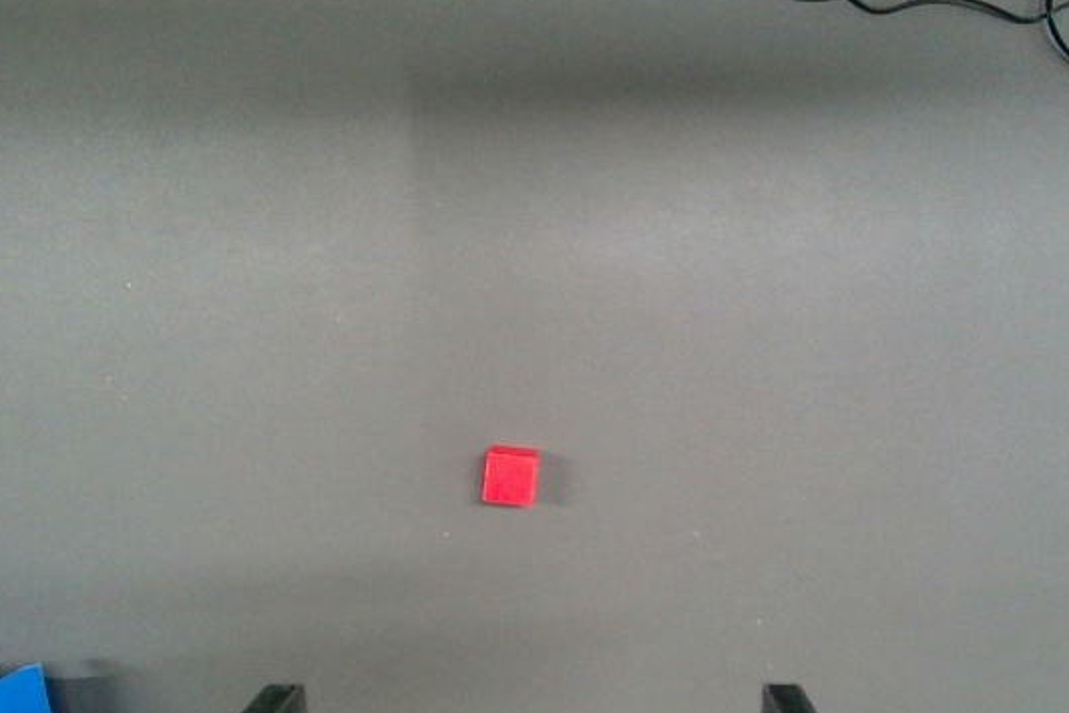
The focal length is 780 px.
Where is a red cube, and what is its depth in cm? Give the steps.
Position in the image: (513, 464)
Opposite edges: (507, 506), (514, 446)
Apparent size = sqrt((514 - 507)^2 + (506 - 446)^2) = 60 px
Actual size ≈ 4.4 cm
Depth = focal length * actual size / apparent size = 780 * 4.4 / 60 = 57.2 cm
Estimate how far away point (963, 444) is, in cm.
58.9
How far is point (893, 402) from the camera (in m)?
0.584
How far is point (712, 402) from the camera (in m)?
0.581
